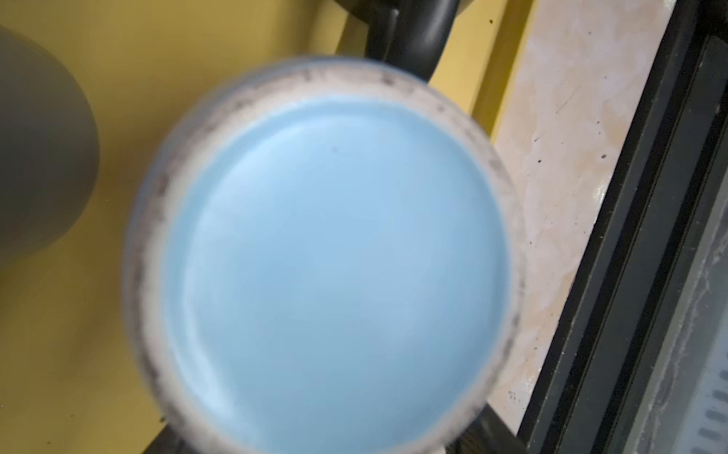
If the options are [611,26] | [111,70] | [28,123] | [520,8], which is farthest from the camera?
[611,26]

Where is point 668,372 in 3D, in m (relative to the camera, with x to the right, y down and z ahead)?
(0.161, 0.072, 0.219)

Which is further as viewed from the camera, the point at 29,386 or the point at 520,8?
the point at 520,8

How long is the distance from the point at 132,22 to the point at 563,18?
18.9 cm

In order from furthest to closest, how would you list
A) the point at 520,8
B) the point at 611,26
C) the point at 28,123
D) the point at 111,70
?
the point at 611,26
the point at 520,8
the point at 111,70
the point at 28,123

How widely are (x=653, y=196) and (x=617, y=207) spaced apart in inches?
0.84

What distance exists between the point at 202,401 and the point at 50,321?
12.6cm

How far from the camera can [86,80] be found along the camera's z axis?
12.2cm

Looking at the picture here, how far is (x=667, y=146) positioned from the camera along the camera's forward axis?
7.94 inches

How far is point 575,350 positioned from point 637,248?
0.196ft

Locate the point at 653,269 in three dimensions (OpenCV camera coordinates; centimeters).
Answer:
(15.2, 2.0, 21.1)

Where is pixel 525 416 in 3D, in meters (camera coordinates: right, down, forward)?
(0.081, 0.090, 0.203)

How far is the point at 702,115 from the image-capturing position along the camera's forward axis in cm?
20.5

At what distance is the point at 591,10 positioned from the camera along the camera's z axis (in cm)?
17.9

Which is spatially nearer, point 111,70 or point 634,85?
point 111,70

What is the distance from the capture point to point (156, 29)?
12.6cm

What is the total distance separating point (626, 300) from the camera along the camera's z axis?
0.209 metres

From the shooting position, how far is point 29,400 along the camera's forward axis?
0.437 feet

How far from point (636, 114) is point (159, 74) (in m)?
0.227

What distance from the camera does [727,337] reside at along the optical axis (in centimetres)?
22.7

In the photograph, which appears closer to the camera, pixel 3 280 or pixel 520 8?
pixel 3 280

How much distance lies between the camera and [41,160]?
9.4 cm

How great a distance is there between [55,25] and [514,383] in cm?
24.7
